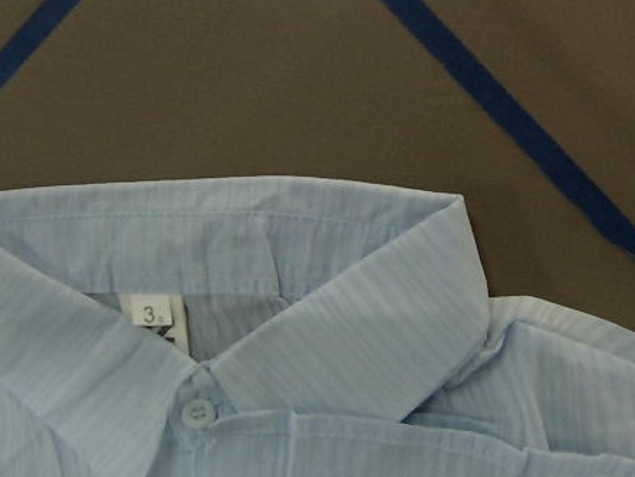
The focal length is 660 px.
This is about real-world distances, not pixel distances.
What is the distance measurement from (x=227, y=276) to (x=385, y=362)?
6.4 centimetres

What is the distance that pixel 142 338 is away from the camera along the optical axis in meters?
0.249

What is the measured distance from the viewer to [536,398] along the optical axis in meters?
0.233

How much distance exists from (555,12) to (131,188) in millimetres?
159

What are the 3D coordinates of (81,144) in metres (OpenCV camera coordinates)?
(-0.088, -0.035, 0.244)

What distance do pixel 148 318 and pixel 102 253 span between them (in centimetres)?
3.0

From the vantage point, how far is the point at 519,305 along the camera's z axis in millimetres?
230

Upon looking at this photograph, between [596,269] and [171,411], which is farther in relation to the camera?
[171,411]

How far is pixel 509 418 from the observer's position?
0.235 meters

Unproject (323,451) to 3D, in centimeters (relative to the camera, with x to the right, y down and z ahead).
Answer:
(0.2, 7.6, 24.3)

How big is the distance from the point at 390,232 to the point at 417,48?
0.209ft

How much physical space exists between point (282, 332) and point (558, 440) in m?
0.101

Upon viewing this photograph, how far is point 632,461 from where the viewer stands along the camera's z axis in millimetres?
231

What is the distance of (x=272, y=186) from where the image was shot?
0.236 metres

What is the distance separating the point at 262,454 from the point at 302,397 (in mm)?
27

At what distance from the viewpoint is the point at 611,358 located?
0.228 meters

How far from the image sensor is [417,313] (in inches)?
9.05

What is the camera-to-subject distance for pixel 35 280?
251mm

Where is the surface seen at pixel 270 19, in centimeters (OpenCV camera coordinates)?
(-1.6, -7.7, 22.9)
